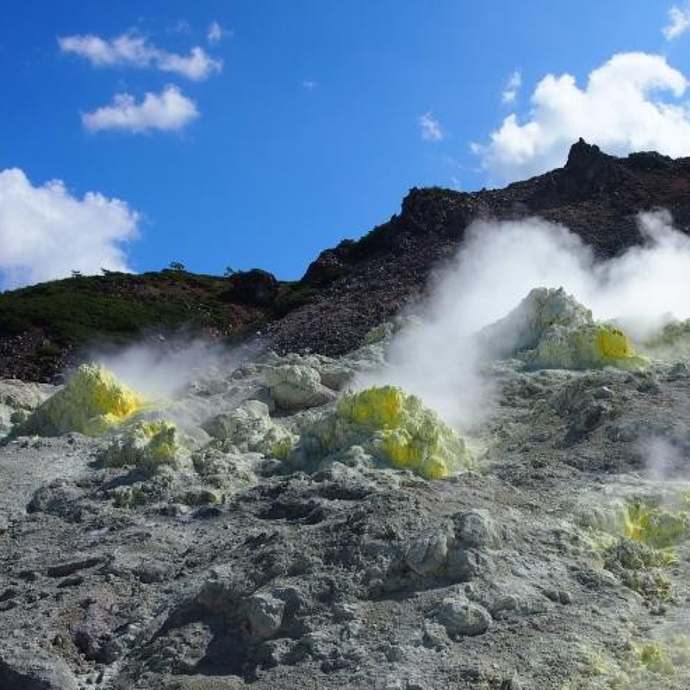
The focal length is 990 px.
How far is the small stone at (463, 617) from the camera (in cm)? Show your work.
Edges: (435, 617), (492, 617)
Physical size ≈ 33.4 cm
Size in the image = 492 - 435 = 57 px
Depth = focal length * physical size / size in the image = 990 * 33.4 / 57 = 580.1 cm
